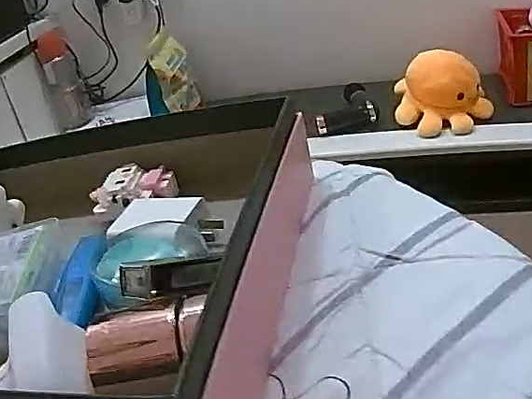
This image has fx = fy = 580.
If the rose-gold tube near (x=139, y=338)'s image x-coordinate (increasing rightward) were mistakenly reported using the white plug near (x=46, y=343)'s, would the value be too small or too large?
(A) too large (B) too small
(B)

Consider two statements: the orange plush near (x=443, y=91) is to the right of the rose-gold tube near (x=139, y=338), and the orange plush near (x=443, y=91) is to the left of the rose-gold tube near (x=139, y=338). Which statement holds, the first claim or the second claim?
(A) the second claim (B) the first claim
(B)

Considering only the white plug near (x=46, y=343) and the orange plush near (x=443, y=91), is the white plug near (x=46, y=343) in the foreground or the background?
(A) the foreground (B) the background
(A)

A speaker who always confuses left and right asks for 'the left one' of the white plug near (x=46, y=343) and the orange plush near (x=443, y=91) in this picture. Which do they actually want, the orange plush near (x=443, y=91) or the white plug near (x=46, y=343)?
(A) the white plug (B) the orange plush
(B)

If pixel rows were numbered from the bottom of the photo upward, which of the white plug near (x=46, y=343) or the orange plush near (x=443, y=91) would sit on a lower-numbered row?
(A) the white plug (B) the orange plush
(A)

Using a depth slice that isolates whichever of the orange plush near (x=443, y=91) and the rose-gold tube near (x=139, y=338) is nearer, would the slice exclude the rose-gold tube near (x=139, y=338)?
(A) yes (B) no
(B)

